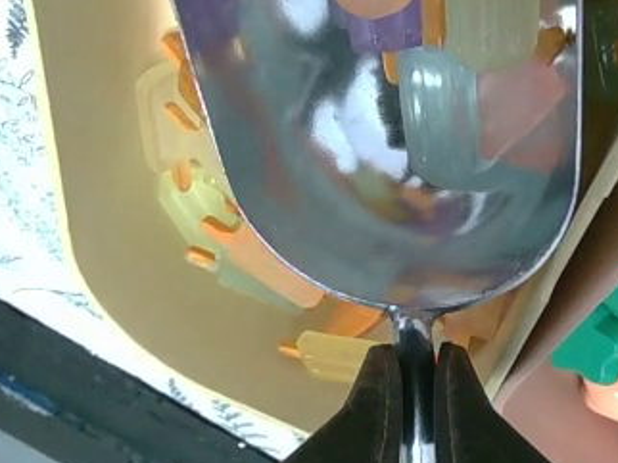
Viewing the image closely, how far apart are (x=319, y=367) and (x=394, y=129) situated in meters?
0.078

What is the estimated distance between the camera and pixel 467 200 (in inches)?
4.84

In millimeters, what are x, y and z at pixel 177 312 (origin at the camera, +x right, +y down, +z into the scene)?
(-30, 19, 181)

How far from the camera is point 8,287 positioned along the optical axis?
30.1 centimetres

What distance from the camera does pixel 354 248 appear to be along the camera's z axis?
5.02 inches

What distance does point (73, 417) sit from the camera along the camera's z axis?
365mm

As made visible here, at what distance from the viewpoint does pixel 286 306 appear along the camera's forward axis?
0.613 feet

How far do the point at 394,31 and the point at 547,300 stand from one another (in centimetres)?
5.2

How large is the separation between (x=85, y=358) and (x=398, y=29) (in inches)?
9.52

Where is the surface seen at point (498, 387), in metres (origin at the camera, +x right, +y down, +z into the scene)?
(0.036, 0.029, 0.138)

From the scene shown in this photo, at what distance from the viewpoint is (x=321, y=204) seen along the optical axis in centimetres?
12.8

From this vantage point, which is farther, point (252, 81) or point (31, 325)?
point (31, 325)

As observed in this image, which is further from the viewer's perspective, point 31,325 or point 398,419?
point 31,325

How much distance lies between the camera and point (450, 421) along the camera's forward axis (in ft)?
0.323

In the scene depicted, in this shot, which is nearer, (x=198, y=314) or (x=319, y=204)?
(x=319, y=204)

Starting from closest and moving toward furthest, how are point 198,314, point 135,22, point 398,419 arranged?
point 398,419 → point 135,22 → point 198,314

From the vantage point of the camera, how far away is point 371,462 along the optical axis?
0.086 m

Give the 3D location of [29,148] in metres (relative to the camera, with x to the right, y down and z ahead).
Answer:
(-0.080, -0.024, 0.237)

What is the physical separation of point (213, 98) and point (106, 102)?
0.048 m

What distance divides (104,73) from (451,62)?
2.94 inches

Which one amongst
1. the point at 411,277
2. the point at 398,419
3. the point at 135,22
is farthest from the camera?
the point at 135,22

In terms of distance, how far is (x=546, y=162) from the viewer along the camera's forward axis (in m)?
0.117

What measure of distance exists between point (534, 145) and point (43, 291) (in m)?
0.222
